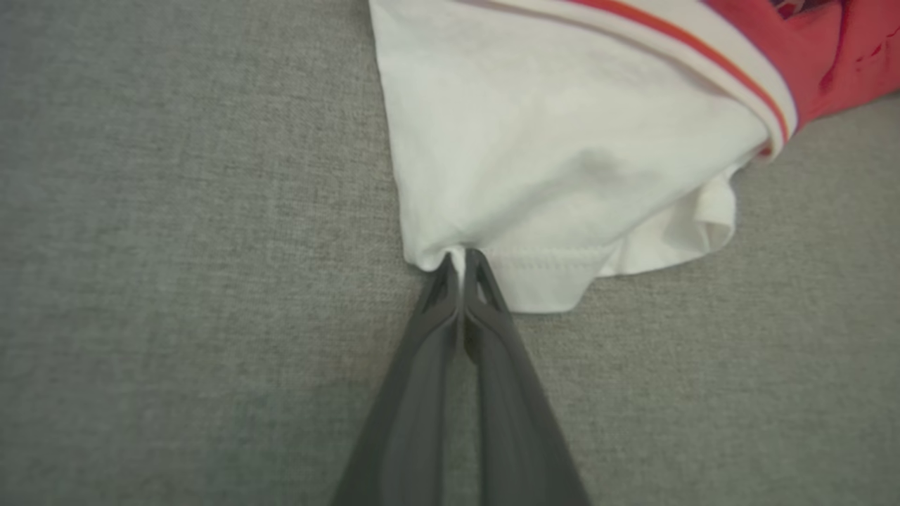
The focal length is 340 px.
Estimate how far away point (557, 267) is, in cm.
9.3
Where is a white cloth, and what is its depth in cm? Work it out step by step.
Position in the image: (570, 146)
Endpoints: (390, 133), (734, 209)
Size in pixels = sqrt((734 - 390)^2 + (209 - 133)^2) = 352 px
Physical size: about 10.3 cm
Depth = focal length * physical size / size in pixels = 340 * 10.3 / 352 = 9.9 cm
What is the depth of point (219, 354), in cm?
7.7
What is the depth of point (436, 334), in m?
0.072
